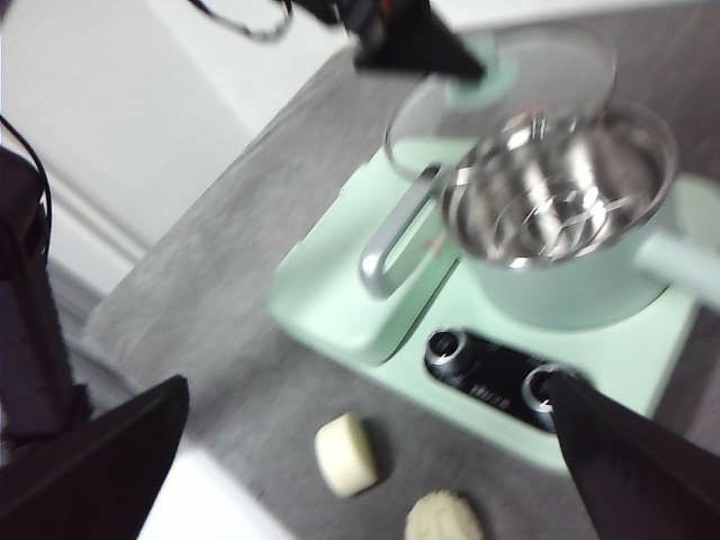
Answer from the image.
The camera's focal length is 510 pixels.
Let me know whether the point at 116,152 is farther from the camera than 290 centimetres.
Nope.
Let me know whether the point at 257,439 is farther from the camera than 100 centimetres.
Nope.
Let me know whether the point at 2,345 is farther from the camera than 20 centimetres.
Yep.
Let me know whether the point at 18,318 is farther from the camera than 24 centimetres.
Yep.
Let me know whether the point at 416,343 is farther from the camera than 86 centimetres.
Nope.
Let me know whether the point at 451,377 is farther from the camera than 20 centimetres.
Yep.
